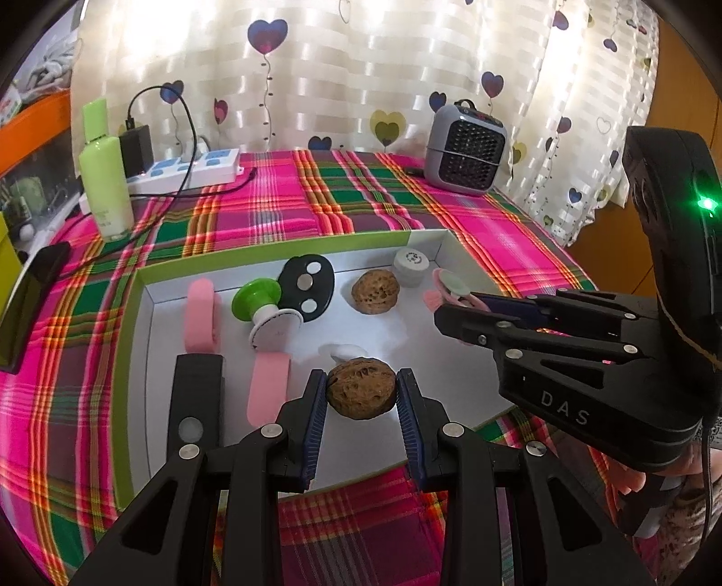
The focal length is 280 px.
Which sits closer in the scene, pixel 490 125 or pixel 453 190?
pixel 490 125

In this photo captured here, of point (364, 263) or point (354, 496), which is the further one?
point (364, 263)

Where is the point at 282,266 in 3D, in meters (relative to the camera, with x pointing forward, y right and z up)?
(0.184, -0.054, 0.028)

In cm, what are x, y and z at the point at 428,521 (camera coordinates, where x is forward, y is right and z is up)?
(10.7, 3.4, -10.9)

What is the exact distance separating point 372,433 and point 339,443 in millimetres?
19

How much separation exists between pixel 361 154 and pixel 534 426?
45.7 centimetres

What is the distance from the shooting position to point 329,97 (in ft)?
1.212

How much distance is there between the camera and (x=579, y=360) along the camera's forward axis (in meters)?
0.075

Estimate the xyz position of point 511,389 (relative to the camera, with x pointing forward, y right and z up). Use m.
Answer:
(0.092, 0.057, -0.032)

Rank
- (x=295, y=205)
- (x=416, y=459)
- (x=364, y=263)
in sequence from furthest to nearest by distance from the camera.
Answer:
1. (x=295, y=205)
2. (x=364, y=263)
3. (x=416, y=459)

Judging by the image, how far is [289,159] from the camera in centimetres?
36.7

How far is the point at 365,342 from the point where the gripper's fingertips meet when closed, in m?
0.046

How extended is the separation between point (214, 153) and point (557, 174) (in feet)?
2.923

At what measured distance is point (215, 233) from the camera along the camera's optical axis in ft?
0.734

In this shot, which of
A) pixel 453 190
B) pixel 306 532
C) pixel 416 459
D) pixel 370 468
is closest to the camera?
pixel 416 459

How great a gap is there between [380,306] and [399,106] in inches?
17.47

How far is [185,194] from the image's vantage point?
269mm

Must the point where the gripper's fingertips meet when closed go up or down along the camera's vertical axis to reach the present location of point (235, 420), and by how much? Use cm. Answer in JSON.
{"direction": "down", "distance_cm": 2.5}

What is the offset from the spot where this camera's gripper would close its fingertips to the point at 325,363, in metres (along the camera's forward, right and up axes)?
(0.030, -0.021, 0.001)

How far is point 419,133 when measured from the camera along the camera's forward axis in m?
0.454

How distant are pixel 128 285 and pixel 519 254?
40.3 cm

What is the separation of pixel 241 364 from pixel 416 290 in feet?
0.453

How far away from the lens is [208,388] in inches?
4.51

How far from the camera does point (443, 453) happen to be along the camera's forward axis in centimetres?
7.0

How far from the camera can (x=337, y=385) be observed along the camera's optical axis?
0.108 meters

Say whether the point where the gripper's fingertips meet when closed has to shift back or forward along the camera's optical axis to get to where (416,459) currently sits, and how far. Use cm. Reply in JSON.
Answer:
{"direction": "back", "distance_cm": 5.8}

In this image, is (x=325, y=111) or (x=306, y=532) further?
(x=325, y=111)
